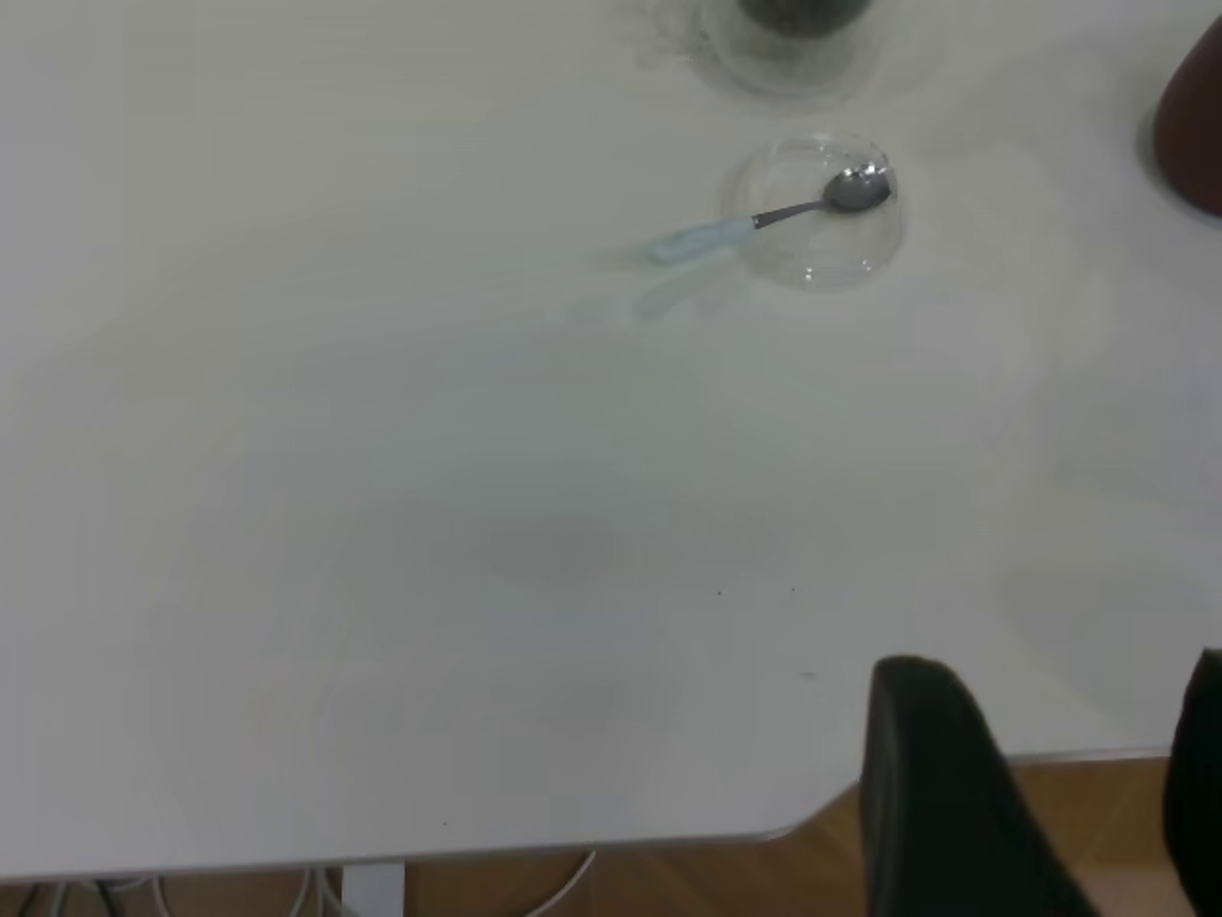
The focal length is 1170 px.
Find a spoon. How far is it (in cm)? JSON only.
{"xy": [860, 190], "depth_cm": 56.3}
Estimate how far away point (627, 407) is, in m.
0.517
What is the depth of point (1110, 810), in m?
1.095
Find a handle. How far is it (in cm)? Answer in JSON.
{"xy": [697, 239], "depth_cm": 55.4}
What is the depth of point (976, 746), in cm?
10.3
